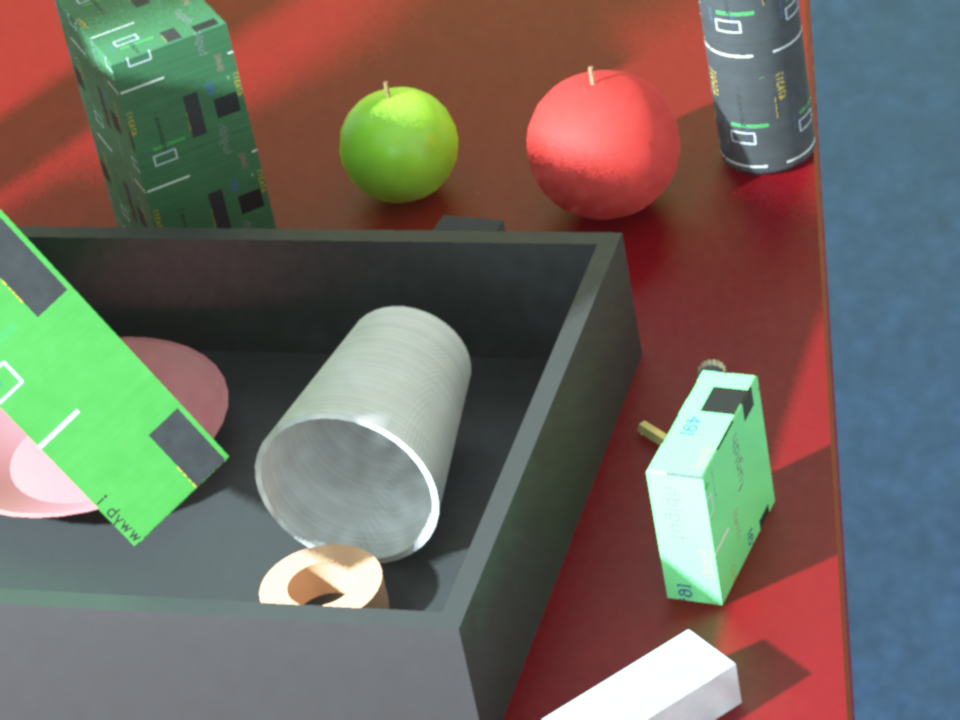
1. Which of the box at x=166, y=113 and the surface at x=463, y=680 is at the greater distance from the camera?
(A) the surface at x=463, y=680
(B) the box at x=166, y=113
B
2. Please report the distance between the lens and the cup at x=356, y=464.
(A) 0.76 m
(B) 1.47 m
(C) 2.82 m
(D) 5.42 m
B
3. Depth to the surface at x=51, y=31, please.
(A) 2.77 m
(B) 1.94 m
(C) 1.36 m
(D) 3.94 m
B
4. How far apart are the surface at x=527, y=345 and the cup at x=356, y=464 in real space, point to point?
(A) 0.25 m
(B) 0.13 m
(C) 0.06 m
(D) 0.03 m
B
